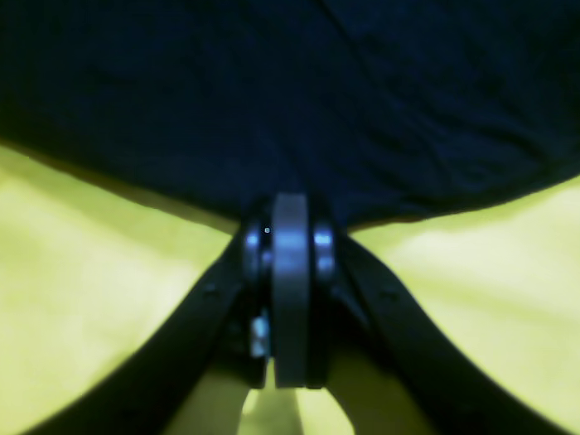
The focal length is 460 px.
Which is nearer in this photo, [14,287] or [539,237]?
[14,287]

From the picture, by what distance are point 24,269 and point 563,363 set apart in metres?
0.25

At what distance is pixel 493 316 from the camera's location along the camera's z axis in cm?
21.5

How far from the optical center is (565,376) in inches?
8.71

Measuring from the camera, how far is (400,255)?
202 millimetres

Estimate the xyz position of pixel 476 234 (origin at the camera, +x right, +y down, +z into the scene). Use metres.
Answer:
(0.091, 0.009, 0.219)

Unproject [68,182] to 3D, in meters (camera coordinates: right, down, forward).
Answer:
(-0.086, -0.013, 0.179)

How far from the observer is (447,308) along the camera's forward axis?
0.687 ft

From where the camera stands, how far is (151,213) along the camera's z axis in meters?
0.18

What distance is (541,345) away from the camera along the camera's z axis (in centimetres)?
22.0

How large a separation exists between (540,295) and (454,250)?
2.14 inches

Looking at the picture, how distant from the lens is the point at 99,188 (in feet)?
0.60

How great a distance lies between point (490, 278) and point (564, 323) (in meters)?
0.05

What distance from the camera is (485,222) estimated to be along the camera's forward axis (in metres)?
0.22

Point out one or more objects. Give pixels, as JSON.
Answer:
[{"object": "T-shirt", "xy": [295, 68]}]

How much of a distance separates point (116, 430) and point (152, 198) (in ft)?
0.47
